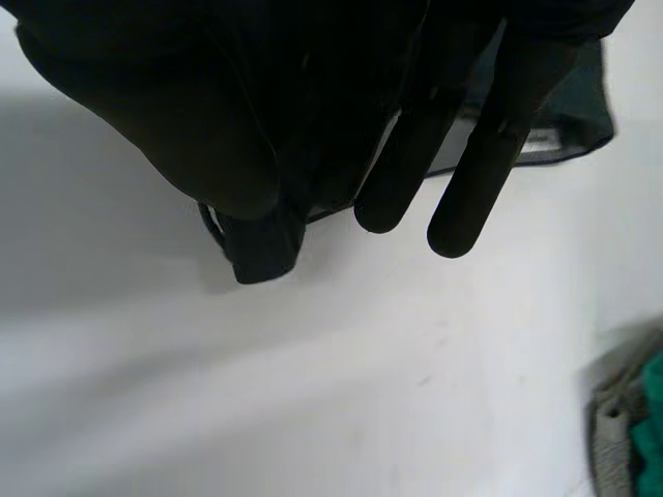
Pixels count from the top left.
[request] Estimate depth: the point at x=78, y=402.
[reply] Roughly 15.1 cm
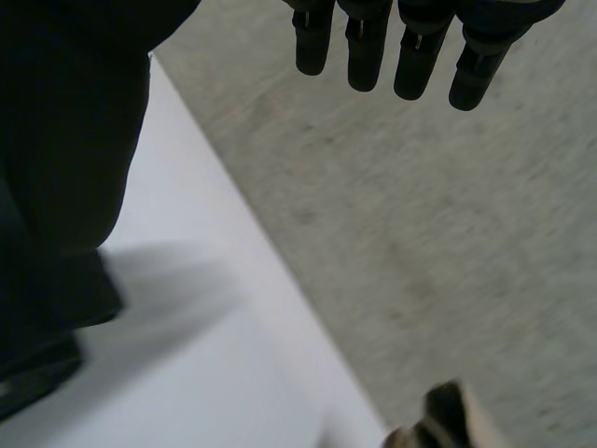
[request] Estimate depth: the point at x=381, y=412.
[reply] Roughly 56.0 cm
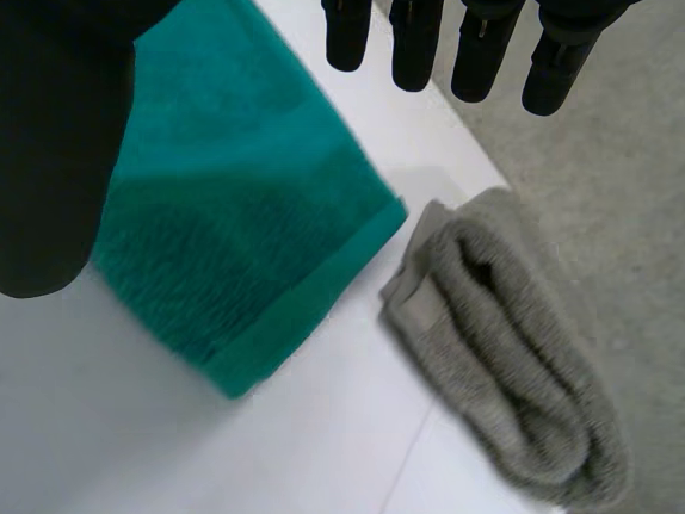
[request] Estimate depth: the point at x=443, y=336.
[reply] Roughly 25.3 cm
